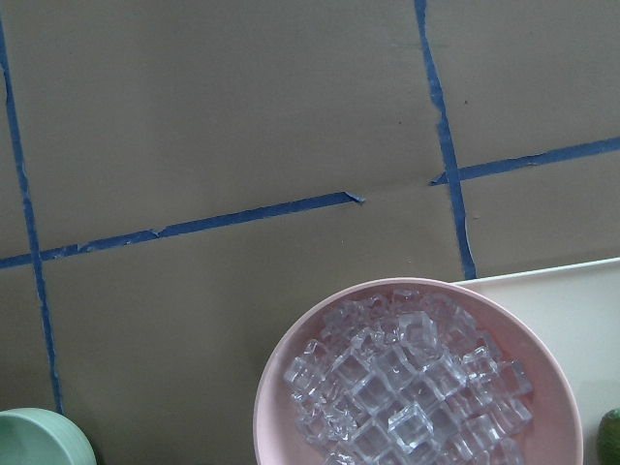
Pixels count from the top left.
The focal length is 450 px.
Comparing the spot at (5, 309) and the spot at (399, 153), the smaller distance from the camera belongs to the spot at (399, 153).
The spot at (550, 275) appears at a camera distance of 35.8 centimetres.
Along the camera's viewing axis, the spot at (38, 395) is 44.0 centimetres out.
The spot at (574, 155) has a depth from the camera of 35.9 centimetres.
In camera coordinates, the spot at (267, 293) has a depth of 40.2 centimetres.
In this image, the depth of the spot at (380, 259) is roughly 38.5 centimetres.
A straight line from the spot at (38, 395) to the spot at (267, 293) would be 25.7 centimetres long.
